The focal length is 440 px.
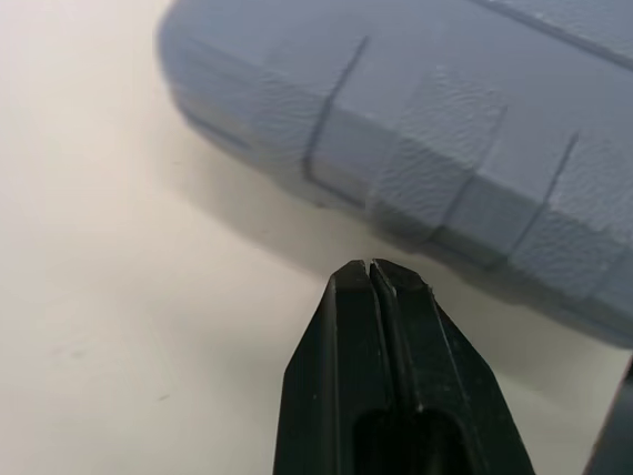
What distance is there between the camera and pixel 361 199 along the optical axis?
2.88 inches

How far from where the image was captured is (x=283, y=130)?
71mm

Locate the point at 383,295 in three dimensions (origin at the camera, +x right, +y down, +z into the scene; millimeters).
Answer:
(11, 10, 73)

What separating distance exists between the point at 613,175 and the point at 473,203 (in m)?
0.022

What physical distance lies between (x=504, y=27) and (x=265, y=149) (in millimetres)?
46

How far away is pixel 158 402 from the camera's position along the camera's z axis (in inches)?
3.88

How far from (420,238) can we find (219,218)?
5.4cm

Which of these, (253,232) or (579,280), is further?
(253,232)

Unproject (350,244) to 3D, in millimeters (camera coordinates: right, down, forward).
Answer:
(8, 2, 102)

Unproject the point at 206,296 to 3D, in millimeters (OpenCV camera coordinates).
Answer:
(-26, 14, 104)

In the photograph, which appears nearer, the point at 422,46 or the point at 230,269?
the point at 422,46

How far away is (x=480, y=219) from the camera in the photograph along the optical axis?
67 mm

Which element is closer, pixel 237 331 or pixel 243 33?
pixel 243 33

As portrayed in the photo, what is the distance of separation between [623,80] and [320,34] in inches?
2.03

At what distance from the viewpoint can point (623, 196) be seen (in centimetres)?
6.5

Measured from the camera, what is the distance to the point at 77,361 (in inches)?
4.07

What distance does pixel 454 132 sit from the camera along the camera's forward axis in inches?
2.59

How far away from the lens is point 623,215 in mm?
64

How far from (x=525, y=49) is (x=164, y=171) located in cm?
8.4

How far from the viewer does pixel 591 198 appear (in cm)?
6.4
